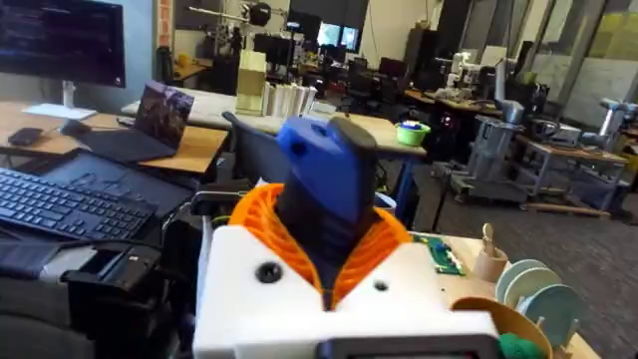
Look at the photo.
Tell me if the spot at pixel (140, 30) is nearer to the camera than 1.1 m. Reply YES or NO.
NO

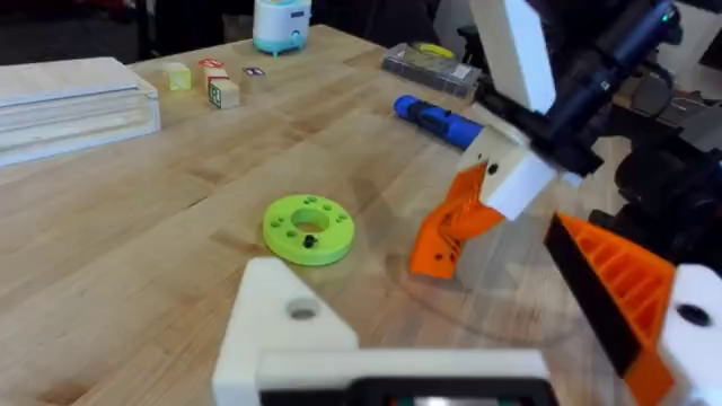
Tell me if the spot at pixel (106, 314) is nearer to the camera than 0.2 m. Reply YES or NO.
NO

